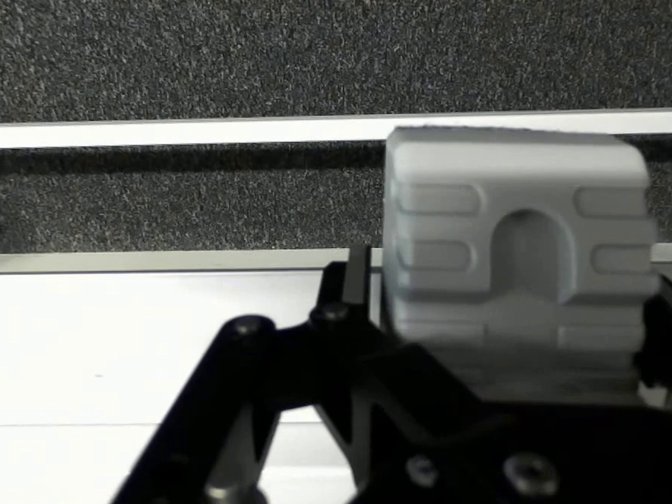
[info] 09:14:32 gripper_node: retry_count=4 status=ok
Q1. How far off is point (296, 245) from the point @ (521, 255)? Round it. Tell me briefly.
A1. About 82 cm.

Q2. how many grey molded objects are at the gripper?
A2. there's just one.

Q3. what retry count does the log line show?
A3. the log line shows a retry count of 4.

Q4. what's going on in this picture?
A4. a black gripper is around a grey plastic-looking object with molded grooves, with a white surface and dark speckled carpet-like material behind it.

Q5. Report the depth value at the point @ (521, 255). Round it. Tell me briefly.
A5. 13 cm from the camera.

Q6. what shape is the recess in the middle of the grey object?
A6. an arch, rounded at the top

